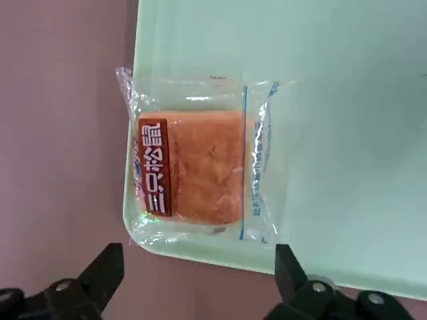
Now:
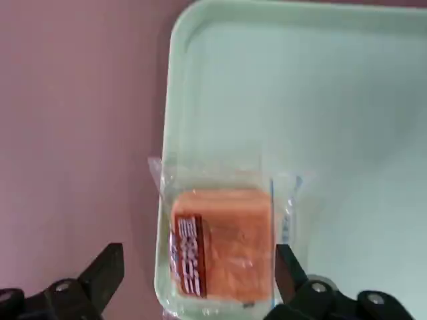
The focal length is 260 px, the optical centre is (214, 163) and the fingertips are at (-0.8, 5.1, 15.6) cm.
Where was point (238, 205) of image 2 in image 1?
[208, 113]
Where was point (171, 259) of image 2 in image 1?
[135, 174]
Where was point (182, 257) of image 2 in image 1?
[146, 168]
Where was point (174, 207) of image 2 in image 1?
[139, 114]
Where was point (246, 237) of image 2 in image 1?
[216, 151]
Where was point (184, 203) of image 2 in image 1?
[150, 109]
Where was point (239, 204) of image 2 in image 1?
[210, 113]
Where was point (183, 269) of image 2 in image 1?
[146, 183]
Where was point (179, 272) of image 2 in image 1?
[143, 187]
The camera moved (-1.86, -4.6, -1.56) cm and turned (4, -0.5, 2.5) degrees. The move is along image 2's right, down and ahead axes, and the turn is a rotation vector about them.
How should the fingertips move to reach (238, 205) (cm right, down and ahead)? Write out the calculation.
Same point in image 1: (208, 113)
Lens distortion: small
Corrected for the turn = (208, 113) rotated by (-4, 0.5, -2.5) degrees = (209, 132)
Parallax in y = 132 - 205 = -73 px
Pixels from centre = 132 - 163 = -31 px
Depth = (focal length × move down - pixels from centre × move ahead) / parallax = (260 × (-4.6) - (-31) × (-1.56)) / (-73) = (-1196 - 48.36) / (-73) = -1244.36 / (-73) = 17.0 cm
Right of the camera = (x - centre x) × depth / focal length = (238 - 214) × 17.0 / 260 = 1.6 cm
Down from the camera = (y - centre y) × depth / focal length = (205 - 163) × 17.0 / 260 = 2.7 cm
Offset = (right, down, depth) - fingertips = (1.6, 2.7, 17.0) - (-0.8, 5.1, 15.6) = (2.4, -2.4, 1.4) cm
Would closing now pinch that exact spot? no
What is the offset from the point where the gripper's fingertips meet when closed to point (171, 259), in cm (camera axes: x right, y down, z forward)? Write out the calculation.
Same point in image 1: (135, 174)
Lens distortion: small
Corrected for the turn = (135, 174) rotated by (-4, 0.5, -2.5) degrees = (138, 196)
Parallax in y = 196 - 259 = -63 px
Pixels from centre = 196 - 163 = 33 px
Depth = (focal length × move down - pixels from centre × move ahead) / parallax = (260 × (-4.6) - 33 × (-1.56)) / (-63) = (-1196 - (-51.48)) / (-63) = -1144.52 / (-63) = 18.2 cm
Right of the camera = (x - centre x) × depth / focal length = (171 - 214) × 18.2 / 260 = -3.0 cm
Down from the camera = (y - centre y) × depth / focal length = (259 - 163) × 18.2 / 260 = 6.7 cm
Offset = (right, down, depth) - fingertips = (-3.0, 6.7, 18.2) - (-0.8, 5.1, 15.6) = (-2.2, 1.6, 2.6) cm
Would closing now pinch that exact spot? no
